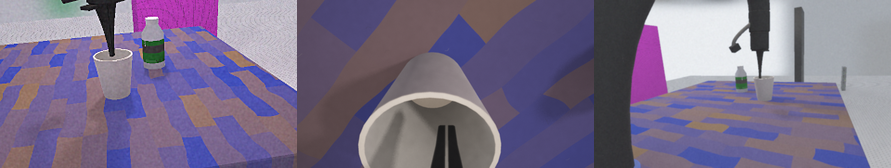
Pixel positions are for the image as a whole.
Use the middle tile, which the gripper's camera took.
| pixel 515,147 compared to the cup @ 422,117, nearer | cup @ 422,117 |
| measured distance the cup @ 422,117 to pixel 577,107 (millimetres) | 141 |
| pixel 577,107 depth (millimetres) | 220 |
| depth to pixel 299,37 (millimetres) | 181 |
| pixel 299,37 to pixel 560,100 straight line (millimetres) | 221 |
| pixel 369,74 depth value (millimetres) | 197 |
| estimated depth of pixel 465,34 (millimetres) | 185 |
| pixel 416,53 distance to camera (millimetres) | 191 |
